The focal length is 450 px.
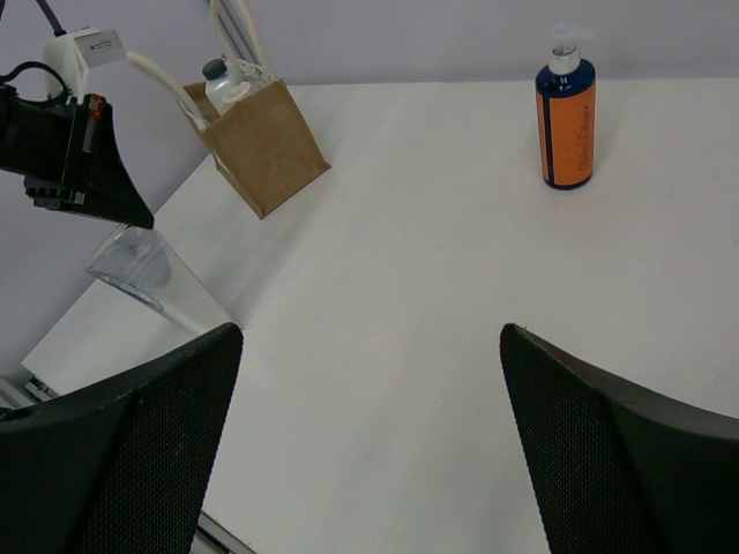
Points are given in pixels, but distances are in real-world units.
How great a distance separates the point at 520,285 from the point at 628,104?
308 millimetres

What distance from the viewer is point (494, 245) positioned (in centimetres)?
51.5

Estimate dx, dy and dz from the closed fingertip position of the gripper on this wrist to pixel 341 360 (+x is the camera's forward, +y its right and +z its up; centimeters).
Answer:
(34.5, -3.5, -7.0)

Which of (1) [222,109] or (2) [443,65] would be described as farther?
(2) [443,65]

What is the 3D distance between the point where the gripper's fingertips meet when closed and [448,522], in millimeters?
288

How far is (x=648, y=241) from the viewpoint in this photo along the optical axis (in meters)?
0.451

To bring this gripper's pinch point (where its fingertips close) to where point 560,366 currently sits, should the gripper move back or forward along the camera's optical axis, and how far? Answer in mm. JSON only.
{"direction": "back", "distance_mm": 46}

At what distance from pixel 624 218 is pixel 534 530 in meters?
0.324

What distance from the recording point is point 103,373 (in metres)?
0.618

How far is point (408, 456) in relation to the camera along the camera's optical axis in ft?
1.338

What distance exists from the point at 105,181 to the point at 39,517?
41.1 centimetres

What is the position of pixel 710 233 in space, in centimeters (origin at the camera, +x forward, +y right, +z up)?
(43.4, 32.6, 4.6)

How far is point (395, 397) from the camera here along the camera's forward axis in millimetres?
446

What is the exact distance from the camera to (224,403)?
13.6 cm

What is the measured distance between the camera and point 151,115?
80.6 centimetres

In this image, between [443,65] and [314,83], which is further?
[314,83]

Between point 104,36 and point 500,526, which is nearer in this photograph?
point 500,526

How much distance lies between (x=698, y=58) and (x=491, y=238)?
362 mm

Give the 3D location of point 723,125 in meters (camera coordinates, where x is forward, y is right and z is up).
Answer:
(0.505, 0.395, 0.176)

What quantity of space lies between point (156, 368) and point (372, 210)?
20.95 inches

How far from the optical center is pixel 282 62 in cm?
91.8

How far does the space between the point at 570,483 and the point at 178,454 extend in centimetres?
8.8

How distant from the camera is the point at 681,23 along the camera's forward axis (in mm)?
544

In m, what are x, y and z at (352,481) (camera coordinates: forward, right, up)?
(0.412, -0.020, -0.184)

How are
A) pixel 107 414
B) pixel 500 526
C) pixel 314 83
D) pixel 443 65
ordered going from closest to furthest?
pixel 107 414
pixel 500 526
pixel 443 65
pixel 314 83

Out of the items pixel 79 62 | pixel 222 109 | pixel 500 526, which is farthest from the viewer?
pixel 222 109

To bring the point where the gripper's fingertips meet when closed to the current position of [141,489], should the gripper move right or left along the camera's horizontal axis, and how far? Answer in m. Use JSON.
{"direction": "left", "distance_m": 0.046}
